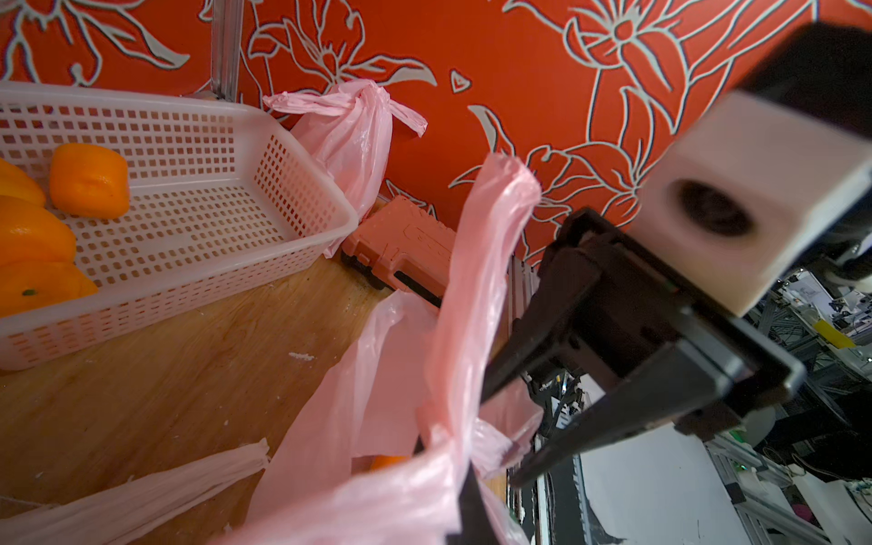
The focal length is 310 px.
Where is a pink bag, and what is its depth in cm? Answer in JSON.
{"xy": [343, 129], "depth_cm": 43.5}
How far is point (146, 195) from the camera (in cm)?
39.4
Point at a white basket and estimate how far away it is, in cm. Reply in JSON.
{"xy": [237, 209], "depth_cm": 45.3}
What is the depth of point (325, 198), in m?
0.43
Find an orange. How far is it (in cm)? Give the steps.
Location: (89, 190)
Opposite edges: (86, 216), (94, 145)
Size in the image = √((94 − 86)² + (216 − 145)²) = 71 px
True size ≈ 7.0 cm
Depth = focal length × true size / size in the image = 310 × 7.0 / 71 = 30.6 cm
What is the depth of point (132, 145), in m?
0.37
